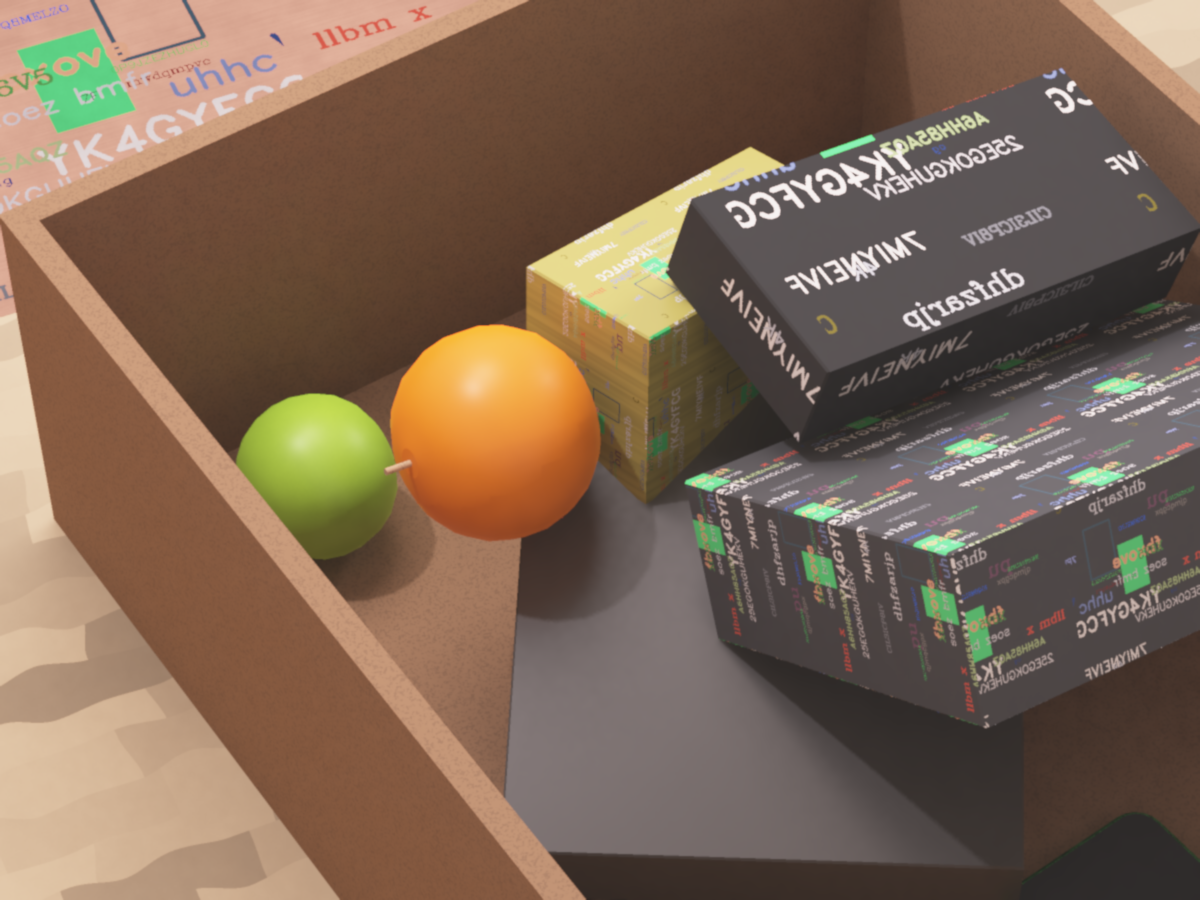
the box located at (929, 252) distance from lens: 1.3 m
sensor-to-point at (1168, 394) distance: 1.3 m
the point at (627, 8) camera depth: 1.4 m
